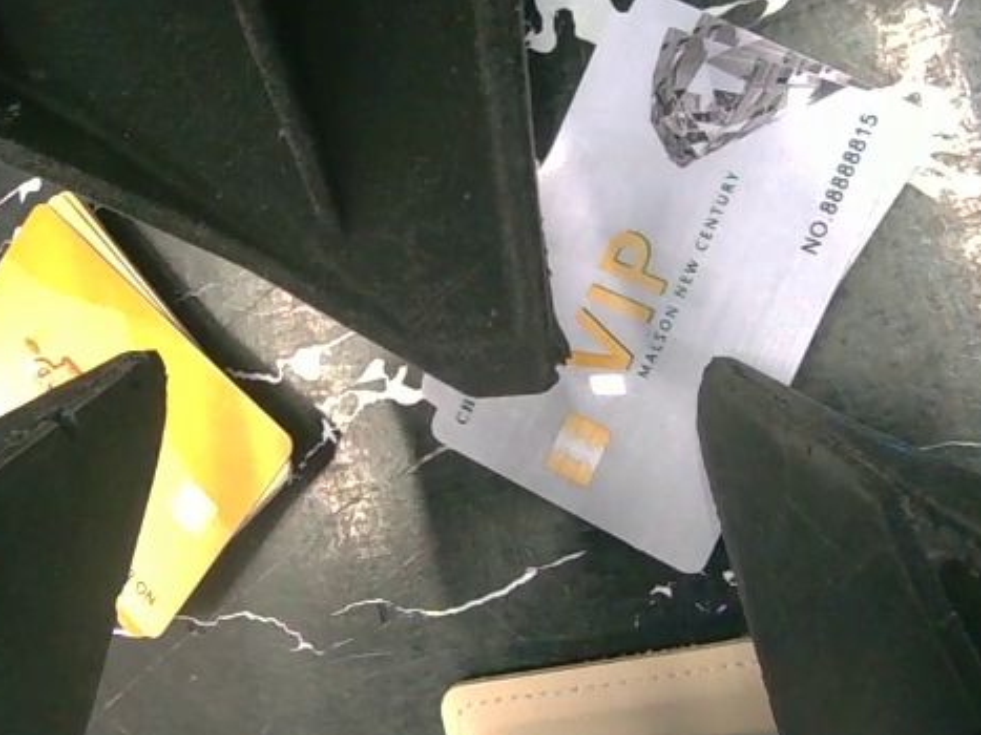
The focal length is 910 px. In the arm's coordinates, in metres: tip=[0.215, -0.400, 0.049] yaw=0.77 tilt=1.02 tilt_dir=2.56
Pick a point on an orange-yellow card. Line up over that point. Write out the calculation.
Orange-yellow card: at (209, 435)
Where the gripper would land: (484, 377)
Gap right in the picture ≈ -0.056 m
Gap up in the picture ≈ -0.011 m
Picture right, in the arm's axes = (cos(yaw), sin(yaw)) = (cos(0.77), sin(0.77)) = (0.718, 0.696)
Picture up, in the arm's axes = (-sin(yaw), cos(yaw)) = (-0.696, 0.718)
Move = gap right · picture right + gap up · picture up = -0.056 · (0.718, 0.696) + (-0.011) · (-0.696, 0.718) = (-0.033, -0.047) m
New position = tip + move = (0.215, -0.400) + (-0.033, -0.047) = (0.182, -0.447) m
Length of the move = √((-0.033)² + (-0.047)²) = 0.057 m
Already lined up (within 0.02 m)? 0.057 ≥ 0.02, so no
